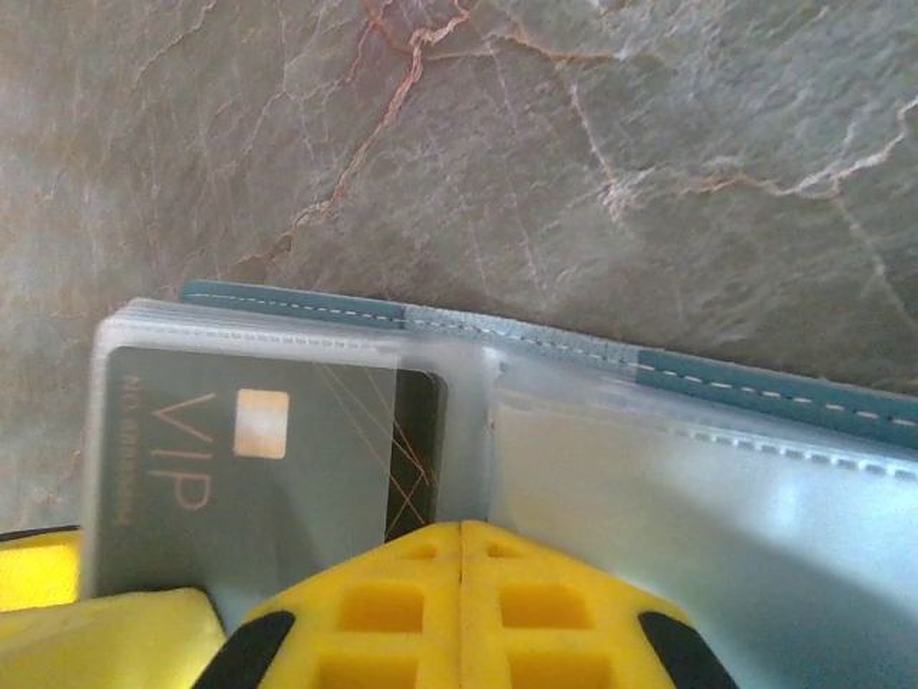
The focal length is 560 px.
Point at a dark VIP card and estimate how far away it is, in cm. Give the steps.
Pixel: (256, 472)
Edge pixels: (100, 478), (431, 509)
Size in the image = √((431 - 100)² + (509 - 478)²) = 332 px
Real size ≈ 5.5 cm
Depth = focal length · real size / size in the image = 560 · 5.5 / 332 = 9.3 cm
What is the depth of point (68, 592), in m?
0.127
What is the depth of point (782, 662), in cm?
6.4
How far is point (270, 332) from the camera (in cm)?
9.0
